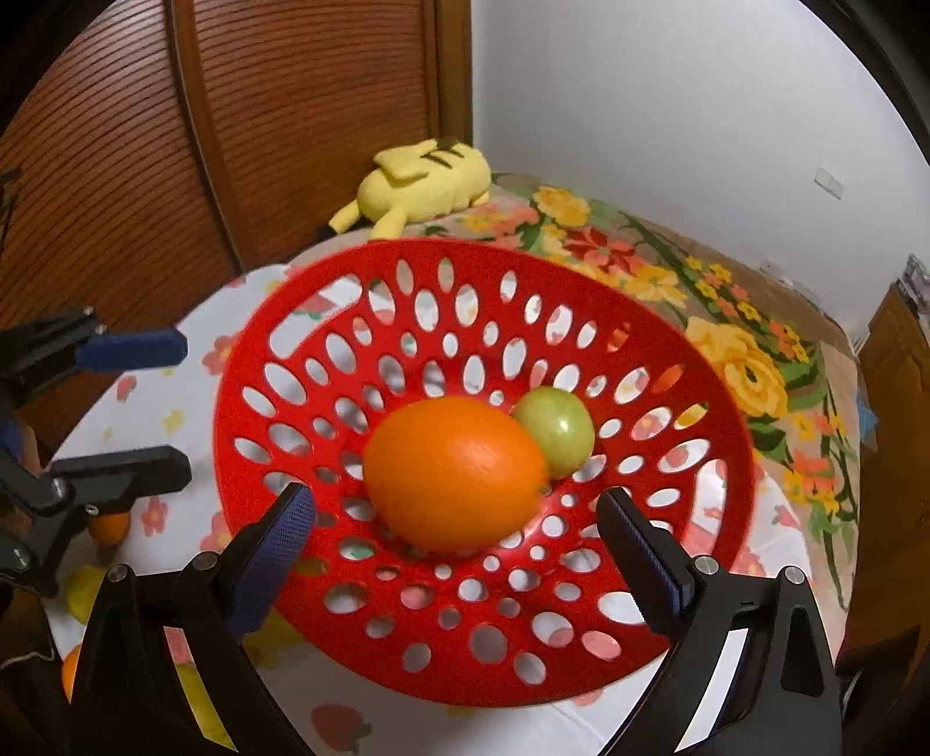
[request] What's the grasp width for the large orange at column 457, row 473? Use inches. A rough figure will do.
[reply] 3 in.
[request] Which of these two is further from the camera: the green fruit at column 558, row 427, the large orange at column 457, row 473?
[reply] The green fruit.
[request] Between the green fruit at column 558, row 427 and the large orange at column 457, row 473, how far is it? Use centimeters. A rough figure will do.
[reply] 7 cm.
